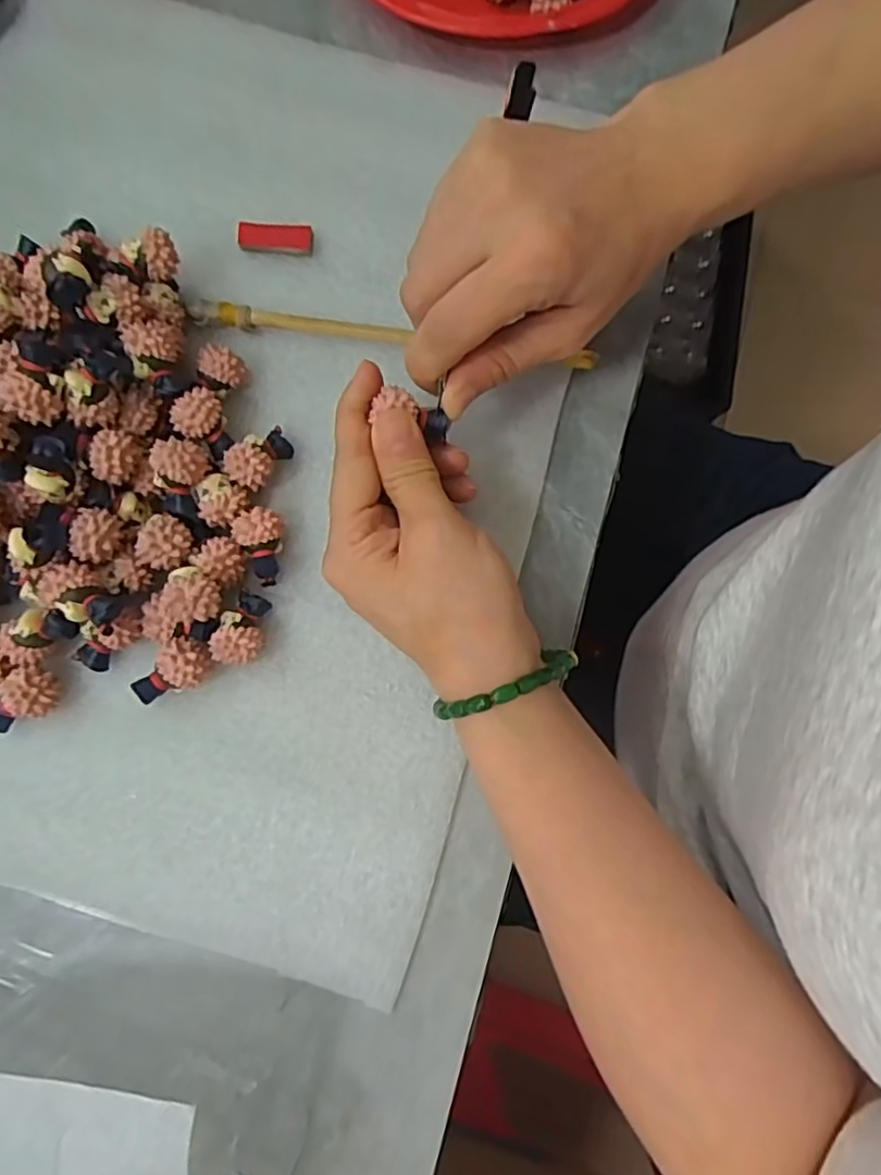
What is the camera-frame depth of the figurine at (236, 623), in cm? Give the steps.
Edges: (255, 593), (227, 665)
Physical size across the view: about 3.1 cm
Size in pixels = sqrt((255 - 227)^2 + (665 - 593)^2) = 77 px
Focal length: about 670 px
Depth = focal length * physical size / size in pixels = 670 * 3.1 / 77 = 27.0 cm
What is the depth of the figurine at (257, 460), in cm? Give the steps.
Edges: (280, 429), (229, 480)
Physical size across the view: about 3.0 cm
Size in pixels = sqrt((280 - 229)^2 + (480 - 429)^2) = 72 px
Depth = focal length * physical size / size in pixels = 670 * 3.0 / 72 = 27.9 cm
